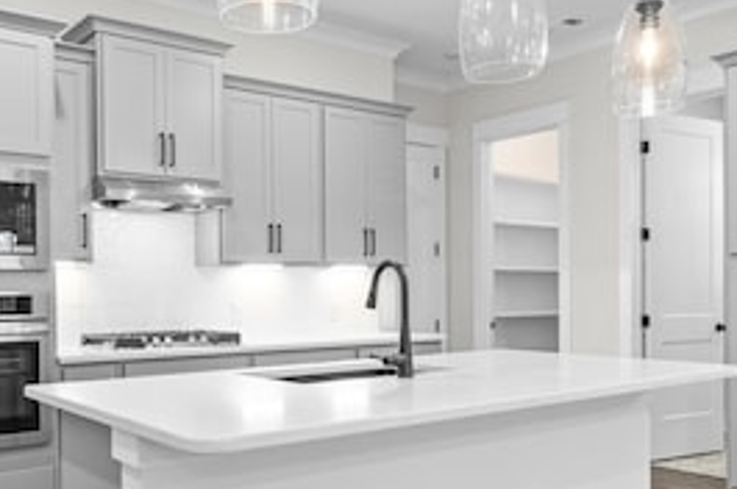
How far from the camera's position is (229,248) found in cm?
484

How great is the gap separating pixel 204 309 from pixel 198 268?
0.85 ft

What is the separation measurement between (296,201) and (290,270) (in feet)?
1.77

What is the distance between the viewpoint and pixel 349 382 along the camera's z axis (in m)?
2.68

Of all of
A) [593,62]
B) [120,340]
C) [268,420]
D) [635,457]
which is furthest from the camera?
[593,62]

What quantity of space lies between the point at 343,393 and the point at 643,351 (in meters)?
3.94

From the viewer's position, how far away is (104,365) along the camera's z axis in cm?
378

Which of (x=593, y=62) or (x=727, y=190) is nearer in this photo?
(x=727, y=190)

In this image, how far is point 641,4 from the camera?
2946 mm

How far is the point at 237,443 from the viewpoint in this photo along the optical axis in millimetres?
1648

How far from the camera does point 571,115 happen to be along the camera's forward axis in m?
6.23

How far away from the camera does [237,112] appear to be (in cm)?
491

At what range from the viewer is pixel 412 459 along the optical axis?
2491 mm

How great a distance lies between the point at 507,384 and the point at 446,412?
0.52 m

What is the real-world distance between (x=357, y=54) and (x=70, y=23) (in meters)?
2.22

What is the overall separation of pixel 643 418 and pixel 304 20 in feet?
7.01

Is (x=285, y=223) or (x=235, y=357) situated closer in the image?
(x=235, y=357)

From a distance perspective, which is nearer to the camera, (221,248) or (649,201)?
(221,248)

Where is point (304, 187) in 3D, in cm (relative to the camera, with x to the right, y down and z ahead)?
(-43, -35, 522)

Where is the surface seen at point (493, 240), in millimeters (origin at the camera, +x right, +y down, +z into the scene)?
(968, -19, 6933)

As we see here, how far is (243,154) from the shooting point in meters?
4.92

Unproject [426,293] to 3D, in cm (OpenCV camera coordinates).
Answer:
(42, 39, 660)

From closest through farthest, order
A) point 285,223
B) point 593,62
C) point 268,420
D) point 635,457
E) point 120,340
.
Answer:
point 268,420 → point 635,457 → point 120,340 → point 285,223 → point 593,62
